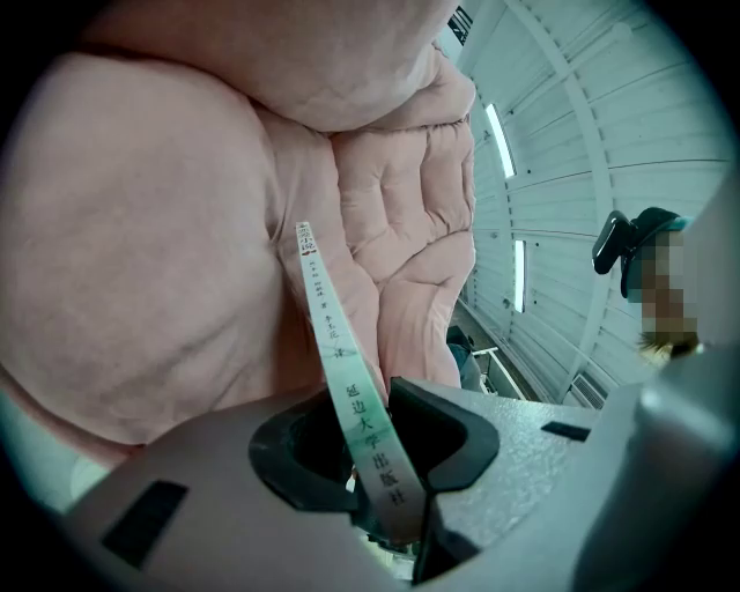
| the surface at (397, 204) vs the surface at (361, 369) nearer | the surface at (361, 369) |
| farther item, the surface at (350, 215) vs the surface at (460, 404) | the surface at (350, 215) |
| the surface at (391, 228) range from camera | 0.482 m |
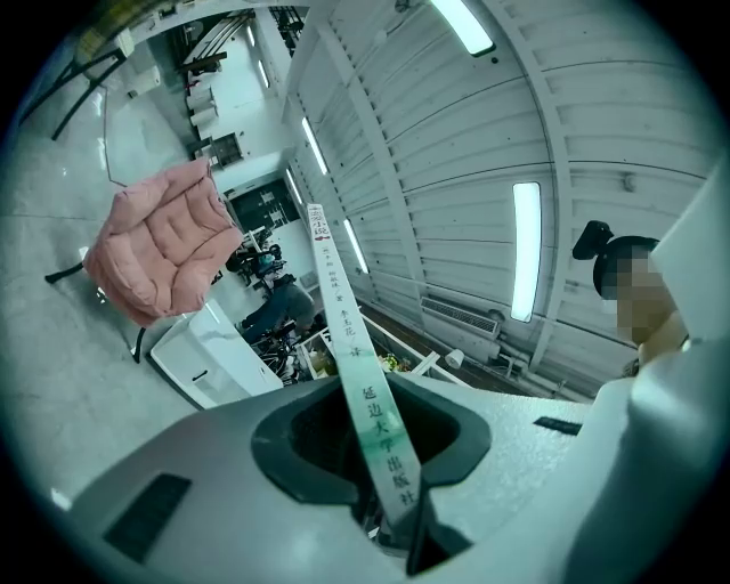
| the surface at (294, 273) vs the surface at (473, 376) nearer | the surface at (473, 376) |
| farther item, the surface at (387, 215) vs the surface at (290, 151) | the surface at (290, 151) |
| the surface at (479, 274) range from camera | 1.829 m |
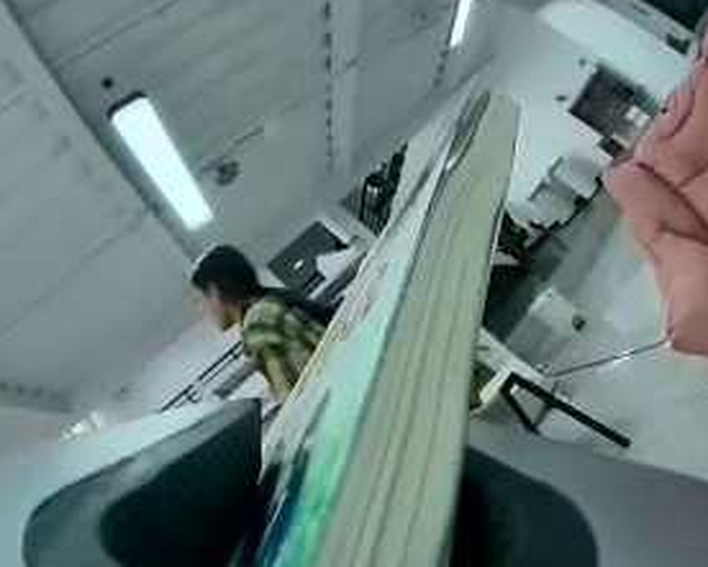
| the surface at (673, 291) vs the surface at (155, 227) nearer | the surface at (673, 291) |
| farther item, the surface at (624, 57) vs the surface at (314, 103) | the surface at (624, 57) |
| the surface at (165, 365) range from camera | 3.402 m |
